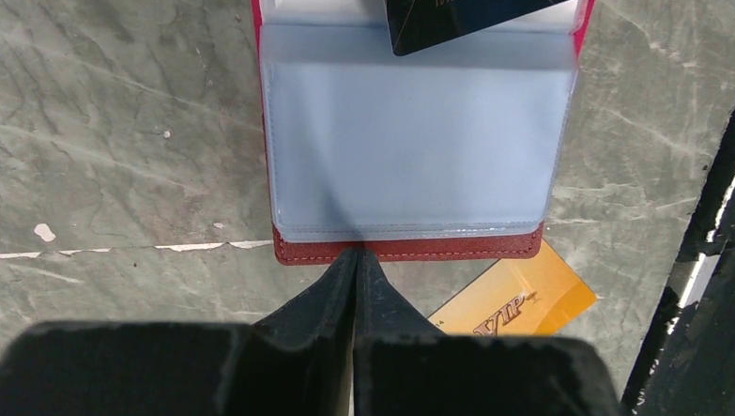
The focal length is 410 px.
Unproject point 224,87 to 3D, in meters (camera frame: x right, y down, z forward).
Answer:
(-0.046, -0.038, 0.130)

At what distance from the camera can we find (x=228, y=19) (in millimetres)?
122

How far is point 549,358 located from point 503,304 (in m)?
0.157

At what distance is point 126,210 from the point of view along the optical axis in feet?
0.477

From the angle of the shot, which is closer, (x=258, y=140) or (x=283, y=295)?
(x=258, y=140)

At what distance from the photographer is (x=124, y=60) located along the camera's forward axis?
0.124 metres

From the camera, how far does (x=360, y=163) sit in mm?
130

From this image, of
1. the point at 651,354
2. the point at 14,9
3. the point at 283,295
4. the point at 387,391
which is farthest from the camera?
the point at 651,354

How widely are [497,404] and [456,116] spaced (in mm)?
107

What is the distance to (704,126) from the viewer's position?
0.150 meters

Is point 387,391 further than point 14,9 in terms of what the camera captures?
No

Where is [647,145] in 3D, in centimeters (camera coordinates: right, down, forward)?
(10.7, -2.4, 15.2)

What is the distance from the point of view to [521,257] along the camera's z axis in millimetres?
160

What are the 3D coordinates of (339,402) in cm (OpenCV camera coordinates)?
(-0.6, 4.0, 8.2)

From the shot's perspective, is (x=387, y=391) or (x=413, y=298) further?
(x=413, y=298)

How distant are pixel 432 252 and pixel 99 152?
4.78 inches

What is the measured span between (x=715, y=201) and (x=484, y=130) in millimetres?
118

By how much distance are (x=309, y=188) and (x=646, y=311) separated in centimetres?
17.3

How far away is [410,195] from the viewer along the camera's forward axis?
13.6 cm

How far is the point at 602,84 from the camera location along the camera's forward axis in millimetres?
140

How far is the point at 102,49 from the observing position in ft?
0.402

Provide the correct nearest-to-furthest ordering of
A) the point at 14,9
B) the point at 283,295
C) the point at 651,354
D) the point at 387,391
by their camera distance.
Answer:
the point at 387,391
the point at 14,9
the point at 283,295
the point at 651,354

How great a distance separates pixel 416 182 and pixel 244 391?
0.345ft
